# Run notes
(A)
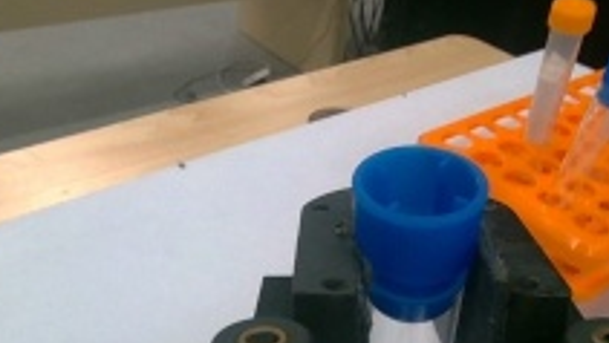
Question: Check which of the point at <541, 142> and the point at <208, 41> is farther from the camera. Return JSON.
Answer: {"estimate": "point at <208, 41>"}

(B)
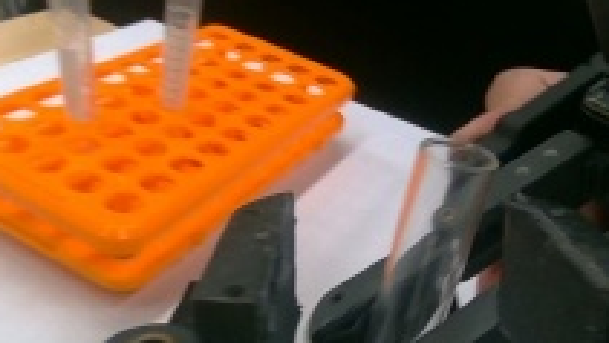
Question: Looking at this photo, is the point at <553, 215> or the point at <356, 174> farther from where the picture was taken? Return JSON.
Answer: {"estimate": "point at <356, 174>"}

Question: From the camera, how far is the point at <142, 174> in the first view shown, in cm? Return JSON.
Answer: {"estimate_cm": 42.7}

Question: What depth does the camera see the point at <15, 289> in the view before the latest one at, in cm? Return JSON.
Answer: {"estimate_cm": 30.4}

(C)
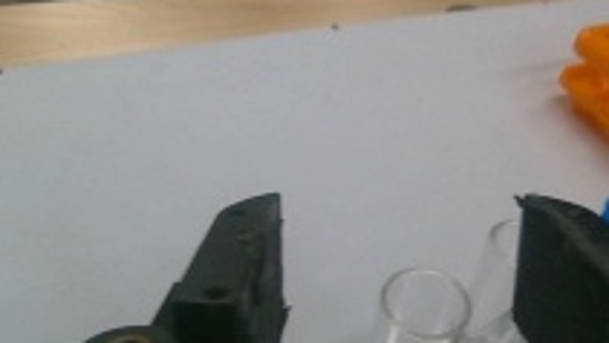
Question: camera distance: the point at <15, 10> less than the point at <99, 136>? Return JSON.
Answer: {"estimate": false}

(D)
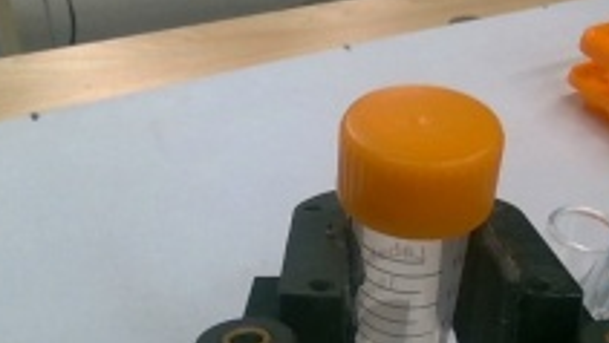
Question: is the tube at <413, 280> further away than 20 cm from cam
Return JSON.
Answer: {"estimate": false}

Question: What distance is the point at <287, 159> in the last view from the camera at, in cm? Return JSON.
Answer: {"estimate_cm": 32.7}

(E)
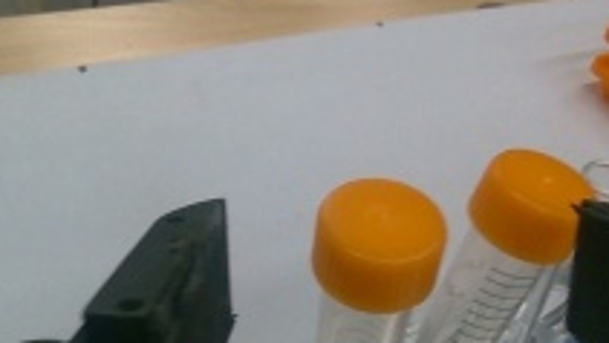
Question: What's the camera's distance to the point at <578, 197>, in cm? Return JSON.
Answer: {"estimate_cm": 9.3}

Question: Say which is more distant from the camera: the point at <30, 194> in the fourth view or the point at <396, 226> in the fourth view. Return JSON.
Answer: {"estimate": "point at <30, 194> in the fourth view"}

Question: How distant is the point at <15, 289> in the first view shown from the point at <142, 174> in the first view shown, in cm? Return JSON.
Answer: {"estimate_cm": 13.8}

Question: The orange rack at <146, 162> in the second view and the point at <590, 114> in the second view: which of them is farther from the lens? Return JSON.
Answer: {"estimate": "orange rack at <146, 162> in the second view"}

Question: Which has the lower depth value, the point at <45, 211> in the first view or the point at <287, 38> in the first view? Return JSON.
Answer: {"estimate": "point at <45, 211> in the first view"}

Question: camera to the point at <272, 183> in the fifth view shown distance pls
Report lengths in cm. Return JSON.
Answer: {"estimate_cm": 30.2}

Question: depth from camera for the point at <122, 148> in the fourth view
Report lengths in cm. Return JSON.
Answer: {"estimate_cm": 32.4}

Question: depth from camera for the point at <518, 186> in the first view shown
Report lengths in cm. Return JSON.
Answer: {"estimate_cm": 31.9}

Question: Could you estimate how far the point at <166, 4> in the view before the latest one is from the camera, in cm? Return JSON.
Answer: {"estimate_cm": 200.3}

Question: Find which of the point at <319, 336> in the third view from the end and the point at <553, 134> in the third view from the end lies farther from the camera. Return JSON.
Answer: {"estimate": "point at <553, 134> in the third view from the end"}

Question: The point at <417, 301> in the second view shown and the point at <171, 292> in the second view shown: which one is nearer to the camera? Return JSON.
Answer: {"estimate": "point at <417, 301> in the second view shown"}

